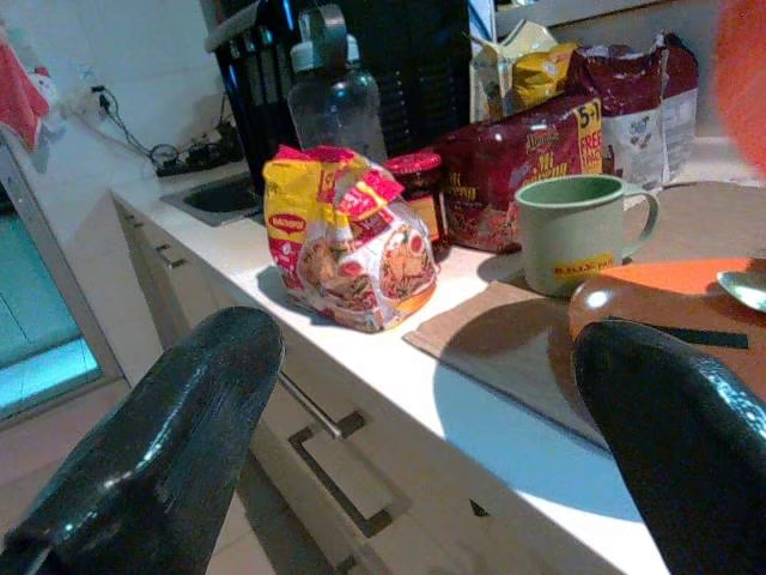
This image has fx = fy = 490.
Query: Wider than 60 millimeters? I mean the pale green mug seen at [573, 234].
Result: Yes.
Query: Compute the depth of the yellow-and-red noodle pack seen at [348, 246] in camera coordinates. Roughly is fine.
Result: 364 millimeters.
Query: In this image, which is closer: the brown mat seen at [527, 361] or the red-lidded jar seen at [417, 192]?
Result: Closer: the brown mat
